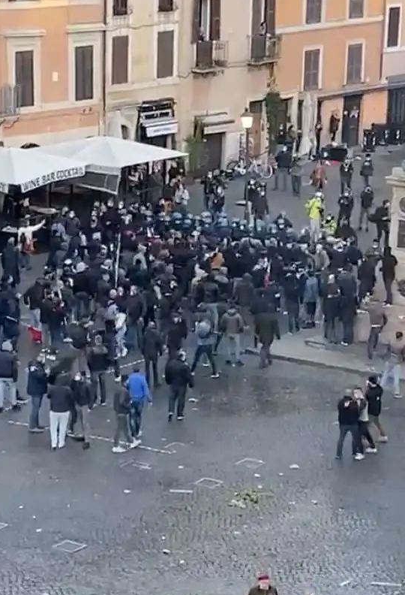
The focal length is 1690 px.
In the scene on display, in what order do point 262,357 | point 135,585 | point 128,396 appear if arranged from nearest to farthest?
point 135,585
point 128,396
point 262,357

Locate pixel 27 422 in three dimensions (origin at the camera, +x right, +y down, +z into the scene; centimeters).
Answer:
(-282, 201, 2731)

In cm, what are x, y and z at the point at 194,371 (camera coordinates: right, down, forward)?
(-14, 134, 3076)

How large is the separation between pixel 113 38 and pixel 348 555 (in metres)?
29.8

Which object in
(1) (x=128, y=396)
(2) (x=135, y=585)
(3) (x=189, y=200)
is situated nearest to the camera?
(2) (x=135, y=585)

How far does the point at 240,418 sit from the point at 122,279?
22.3 ft

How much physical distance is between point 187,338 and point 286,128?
24224mm

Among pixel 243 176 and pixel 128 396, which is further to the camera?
pixel 243 176

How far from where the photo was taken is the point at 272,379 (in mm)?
30734

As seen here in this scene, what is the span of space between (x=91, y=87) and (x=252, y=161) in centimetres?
755

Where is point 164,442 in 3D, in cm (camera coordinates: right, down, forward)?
(-59, 226, 2648)

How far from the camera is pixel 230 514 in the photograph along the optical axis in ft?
76.0

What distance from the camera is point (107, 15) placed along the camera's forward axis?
4850 centimetres

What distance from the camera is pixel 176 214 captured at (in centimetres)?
4116

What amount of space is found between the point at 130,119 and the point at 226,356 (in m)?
19.6

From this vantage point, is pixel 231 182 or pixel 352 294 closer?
pixel 352 294

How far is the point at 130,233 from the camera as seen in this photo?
128 ft

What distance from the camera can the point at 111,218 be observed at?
4072 cm

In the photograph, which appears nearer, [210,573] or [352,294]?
[210,573]

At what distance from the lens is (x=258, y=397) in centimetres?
2944

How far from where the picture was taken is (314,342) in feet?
109

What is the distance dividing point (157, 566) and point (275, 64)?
36940 millimetres

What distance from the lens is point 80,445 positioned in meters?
26.1
